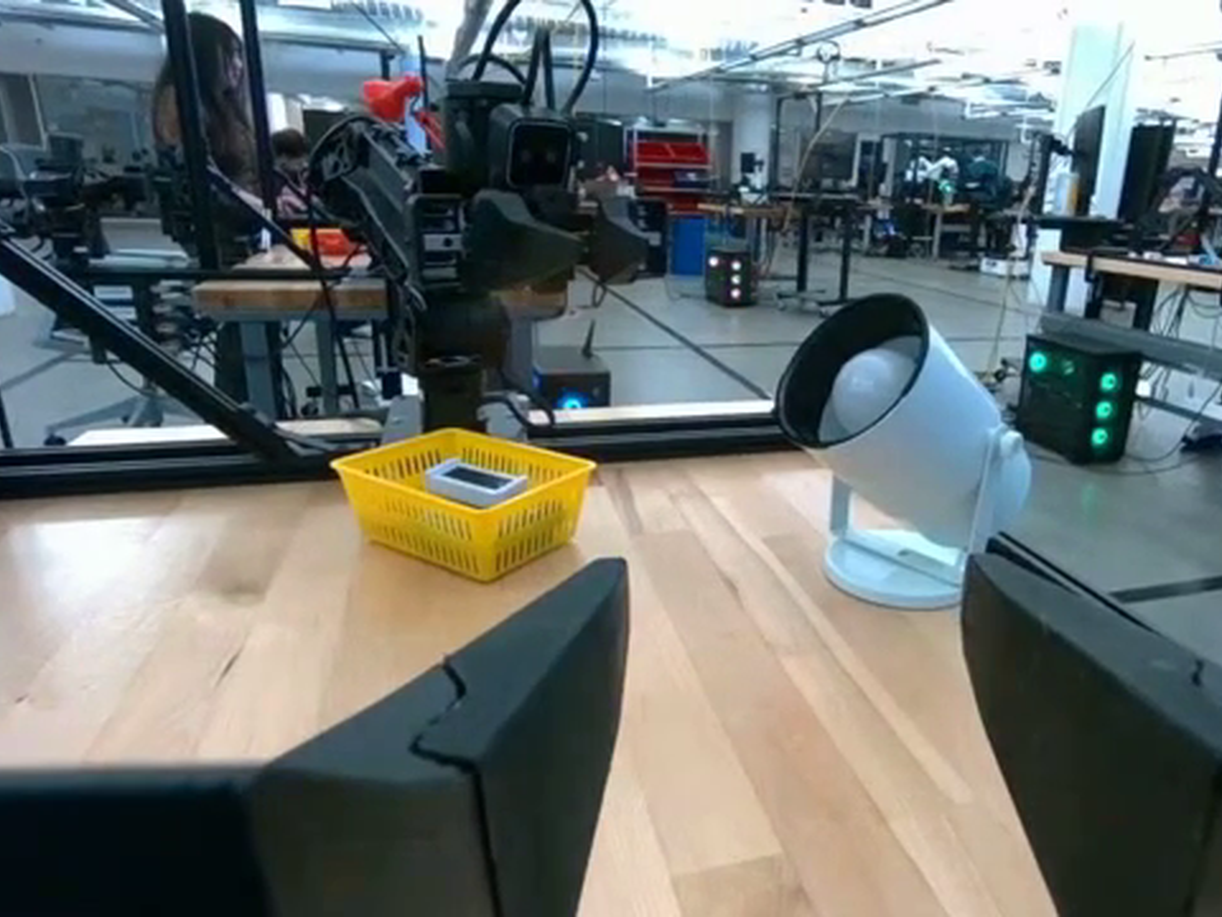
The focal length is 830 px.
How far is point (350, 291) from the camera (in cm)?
185.0
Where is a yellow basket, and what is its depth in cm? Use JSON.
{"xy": [479, 543], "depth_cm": 52.3}
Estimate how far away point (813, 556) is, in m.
0.599
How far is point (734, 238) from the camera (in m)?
5.729
